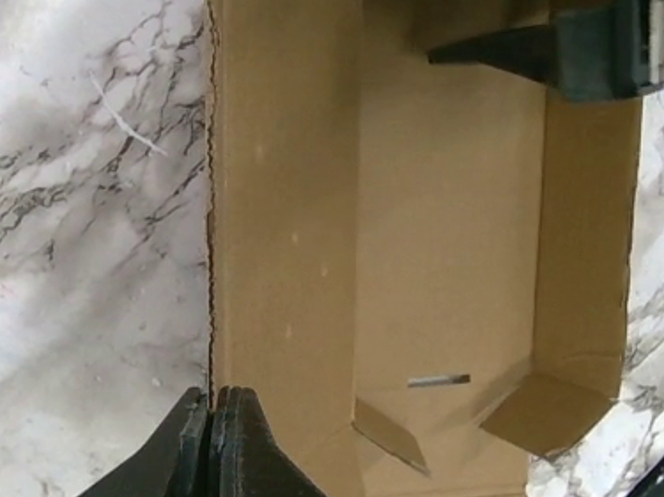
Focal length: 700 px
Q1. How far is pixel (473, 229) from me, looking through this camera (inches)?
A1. Pixel (473, 229) sits 12.4 in from the camera.

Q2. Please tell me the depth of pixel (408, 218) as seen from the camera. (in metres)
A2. Pixel (408, 218) lies at roughly 0.306 m from the camera.

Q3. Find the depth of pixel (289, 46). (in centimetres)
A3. Seen from the camera, pixel (289, 46) lies at a depth of 18.7 cm.

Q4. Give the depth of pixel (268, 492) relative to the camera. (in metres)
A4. The z-distance from the camera to pixel (268, 492) is 0.085 m.

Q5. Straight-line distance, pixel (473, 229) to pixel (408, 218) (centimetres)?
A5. Going straight from pixel (473, 229) to pixel (408, 218) covers 3.0 cm.

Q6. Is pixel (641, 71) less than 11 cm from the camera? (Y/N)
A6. N

